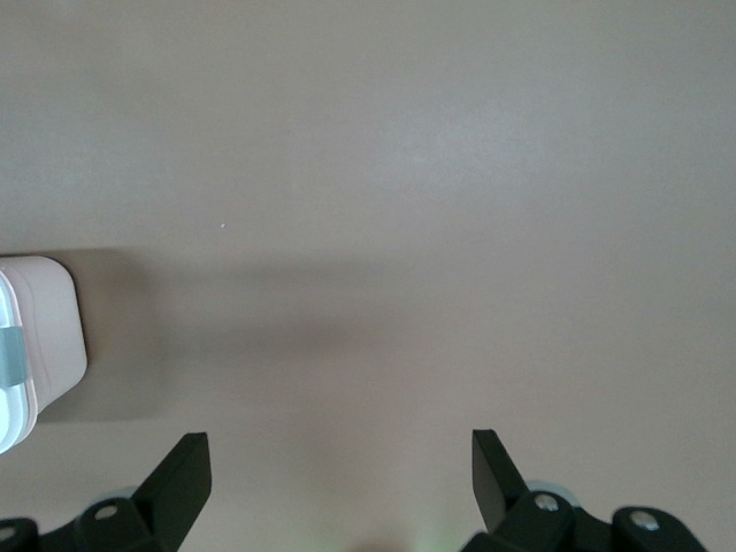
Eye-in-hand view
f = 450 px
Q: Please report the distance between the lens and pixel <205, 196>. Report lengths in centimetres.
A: 60 cm.
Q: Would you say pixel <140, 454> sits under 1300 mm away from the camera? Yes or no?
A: yes
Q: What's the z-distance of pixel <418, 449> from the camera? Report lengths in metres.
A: I'd say 0.65 m.
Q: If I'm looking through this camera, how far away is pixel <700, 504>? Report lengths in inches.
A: 25 in.
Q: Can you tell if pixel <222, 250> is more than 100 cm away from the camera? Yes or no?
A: no
